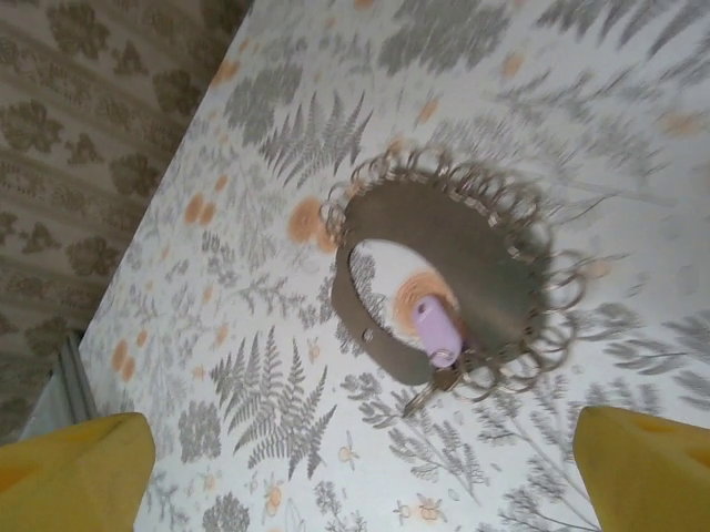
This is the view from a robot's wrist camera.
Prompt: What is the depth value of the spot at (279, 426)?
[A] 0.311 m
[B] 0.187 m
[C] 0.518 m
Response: A

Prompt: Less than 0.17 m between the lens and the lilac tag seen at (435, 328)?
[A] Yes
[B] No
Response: B

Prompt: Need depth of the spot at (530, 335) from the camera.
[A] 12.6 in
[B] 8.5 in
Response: B

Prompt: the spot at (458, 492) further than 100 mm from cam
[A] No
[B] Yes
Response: B

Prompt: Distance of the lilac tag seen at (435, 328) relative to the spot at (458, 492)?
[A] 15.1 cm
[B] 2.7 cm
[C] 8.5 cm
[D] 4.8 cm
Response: C

